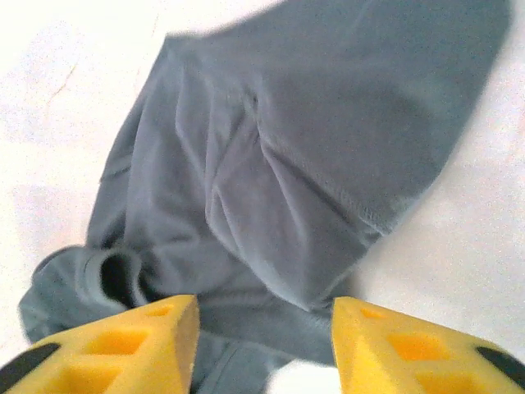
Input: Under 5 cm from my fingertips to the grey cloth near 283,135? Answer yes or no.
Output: no
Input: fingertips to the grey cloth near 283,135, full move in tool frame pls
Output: right 0.9 cm; up 2.6 cm; forward 9.2 cm
